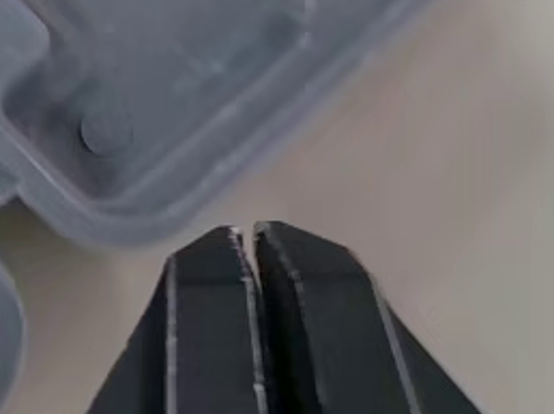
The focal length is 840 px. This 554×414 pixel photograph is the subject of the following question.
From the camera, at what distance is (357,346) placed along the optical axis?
2.72 inches

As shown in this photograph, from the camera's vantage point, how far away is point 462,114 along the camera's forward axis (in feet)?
0.500

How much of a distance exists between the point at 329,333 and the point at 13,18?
73 millimetres

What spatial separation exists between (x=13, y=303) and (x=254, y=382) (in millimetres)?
49

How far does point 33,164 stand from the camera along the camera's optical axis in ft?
0.357

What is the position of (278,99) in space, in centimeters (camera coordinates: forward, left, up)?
(12.7, 0.0, 1.6)

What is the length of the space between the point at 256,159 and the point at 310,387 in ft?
0.201

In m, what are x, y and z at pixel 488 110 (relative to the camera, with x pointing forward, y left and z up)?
(0.155, -0.037, 0.017)

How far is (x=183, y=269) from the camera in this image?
8.2 centimetres

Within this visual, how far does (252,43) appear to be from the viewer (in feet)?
0.456

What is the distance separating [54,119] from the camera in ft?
0.404

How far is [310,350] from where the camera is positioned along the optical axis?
6.8 centimetres

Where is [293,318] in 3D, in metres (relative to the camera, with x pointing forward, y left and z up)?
(0.073, -0.001, -0.010)

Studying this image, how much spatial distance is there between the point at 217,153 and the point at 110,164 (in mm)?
17

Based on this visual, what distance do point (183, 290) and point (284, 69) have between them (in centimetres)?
6.0

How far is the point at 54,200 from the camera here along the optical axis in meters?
0.109

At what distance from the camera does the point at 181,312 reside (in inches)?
2.86
